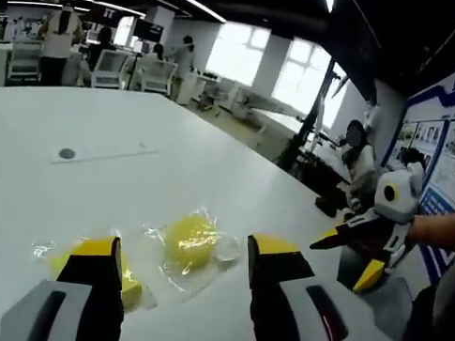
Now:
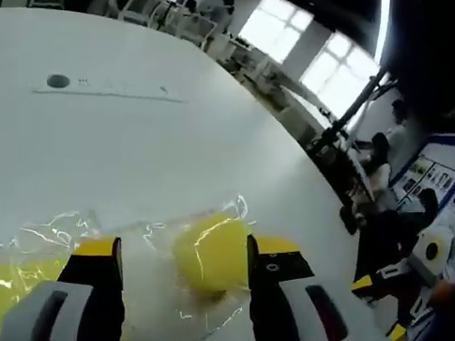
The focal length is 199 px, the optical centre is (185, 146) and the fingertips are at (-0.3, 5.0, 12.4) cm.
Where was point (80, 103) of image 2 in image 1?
[86, 166]
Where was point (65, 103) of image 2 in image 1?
[77, 169]
